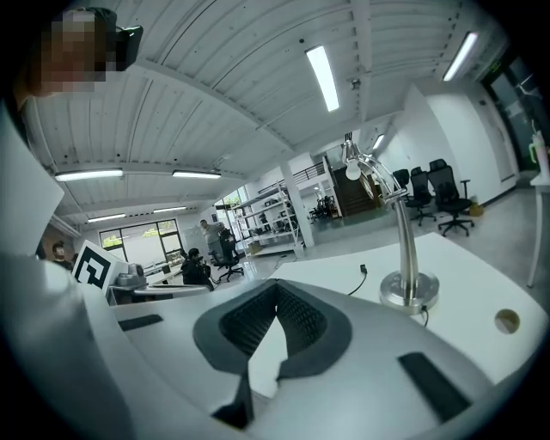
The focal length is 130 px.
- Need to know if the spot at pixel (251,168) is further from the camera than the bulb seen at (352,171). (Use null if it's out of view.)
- Yes
